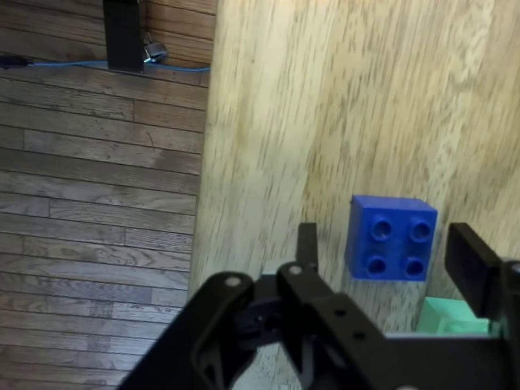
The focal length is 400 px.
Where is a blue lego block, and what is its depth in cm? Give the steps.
Position in the image: (390, 238)
Edges: (348, 235), (432, 243)
Apparent size = √((432 - 348)² + (243 - 235)²) = 84 px
Real size ≈ 3.5 cm
Distance from the camera = focal length · real size / apparent size = 400 · 3.5 / 84 = 16.7 cm
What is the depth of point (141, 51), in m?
0.89
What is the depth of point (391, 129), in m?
0.17
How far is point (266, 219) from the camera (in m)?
0.18
